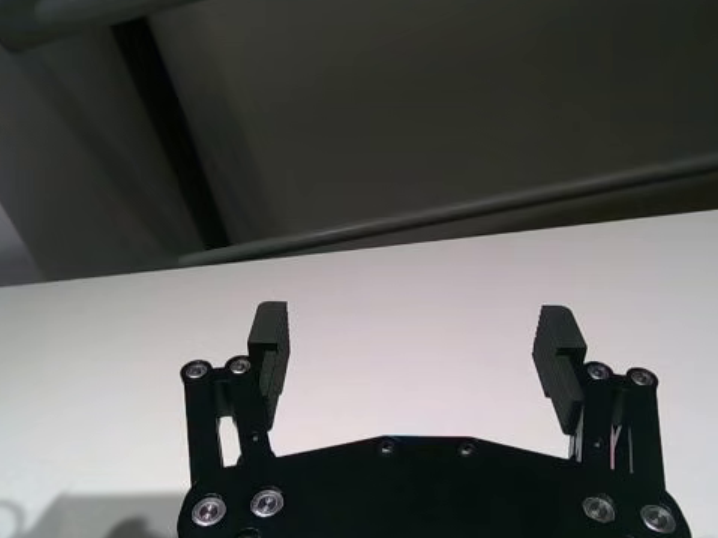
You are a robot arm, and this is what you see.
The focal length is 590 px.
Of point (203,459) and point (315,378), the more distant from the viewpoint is point (315,378).
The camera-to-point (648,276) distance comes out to 37 cm.
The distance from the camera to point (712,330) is 31 cm.
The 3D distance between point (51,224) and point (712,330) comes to 69 cm.
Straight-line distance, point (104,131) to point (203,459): 83 cm.
